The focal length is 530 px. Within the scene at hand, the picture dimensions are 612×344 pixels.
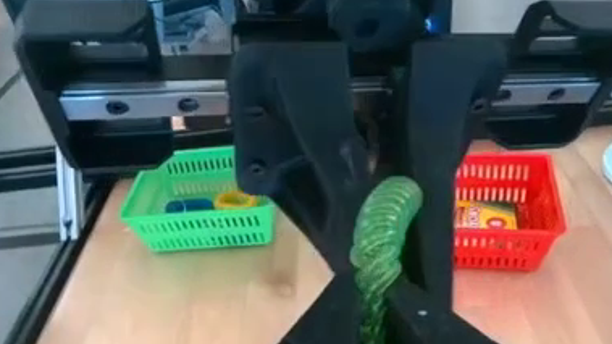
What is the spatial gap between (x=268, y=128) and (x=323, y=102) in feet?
0.071

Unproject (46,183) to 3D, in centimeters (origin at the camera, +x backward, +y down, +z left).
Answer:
(-67.7, 1.5, 33.0)

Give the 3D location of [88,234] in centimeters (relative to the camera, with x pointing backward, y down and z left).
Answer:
(-58.6, 7.1, 24.2)

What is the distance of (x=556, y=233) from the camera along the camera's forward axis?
404 millimetres

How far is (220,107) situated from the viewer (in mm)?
165

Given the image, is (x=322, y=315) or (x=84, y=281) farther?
(x=84, y=281)

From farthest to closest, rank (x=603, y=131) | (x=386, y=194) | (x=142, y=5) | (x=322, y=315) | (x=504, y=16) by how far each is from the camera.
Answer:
(x=504, y=16)
(x=603, y=131)
(x=142, y=5)
(x=386, y=194)
(x=322, y=315)

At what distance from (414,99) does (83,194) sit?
574mm

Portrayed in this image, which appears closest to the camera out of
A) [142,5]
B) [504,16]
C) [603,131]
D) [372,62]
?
[142,5]

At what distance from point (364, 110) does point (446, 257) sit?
0.065 metres

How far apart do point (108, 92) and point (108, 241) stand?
44.8 centimetres

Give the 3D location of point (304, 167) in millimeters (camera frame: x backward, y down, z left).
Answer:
(-160, -1, 0)

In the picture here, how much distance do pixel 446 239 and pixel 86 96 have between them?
11.0cm

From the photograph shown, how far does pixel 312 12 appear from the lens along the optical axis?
166 millimetres

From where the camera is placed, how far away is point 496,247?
0.430m

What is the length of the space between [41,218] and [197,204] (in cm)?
177.0

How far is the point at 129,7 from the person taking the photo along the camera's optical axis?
0.145m

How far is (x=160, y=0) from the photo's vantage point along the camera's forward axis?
1.965 meters

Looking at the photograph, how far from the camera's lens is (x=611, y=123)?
0.606 meters

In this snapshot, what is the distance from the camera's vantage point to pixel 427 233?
0.418 feet

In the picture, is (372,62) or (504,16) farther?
(504,16)

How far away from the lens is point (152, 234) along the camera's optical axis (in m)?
0.514

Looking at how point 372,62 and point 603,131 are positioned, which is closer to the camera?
point 372,62
